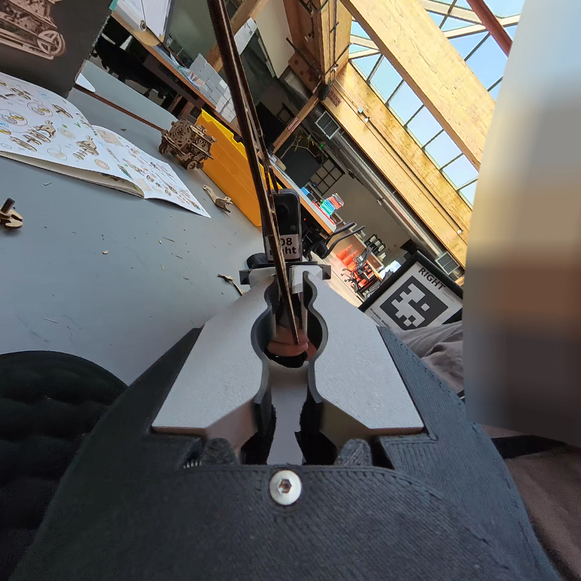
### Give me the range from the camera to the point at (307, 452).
0.241 m

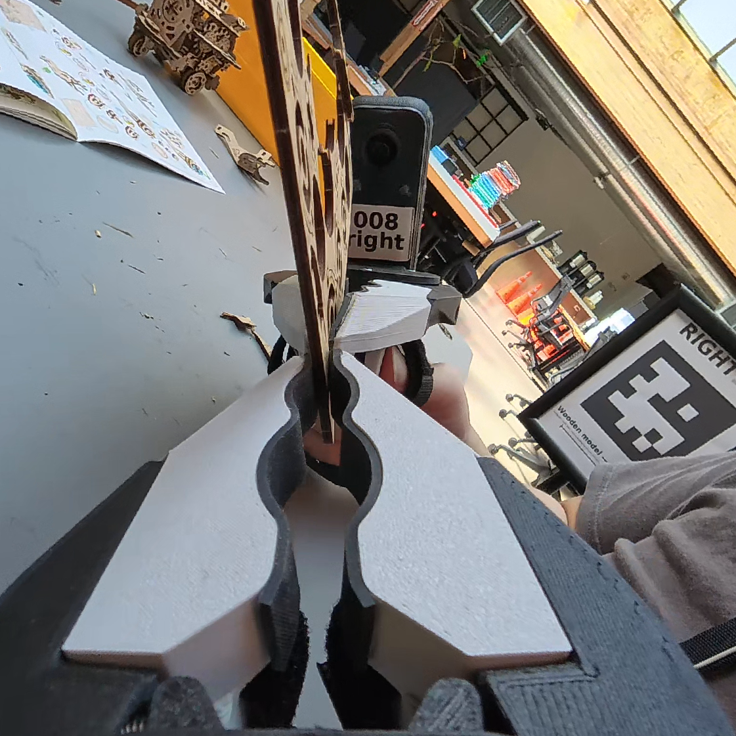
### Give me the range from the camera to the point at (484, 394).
4.274 m

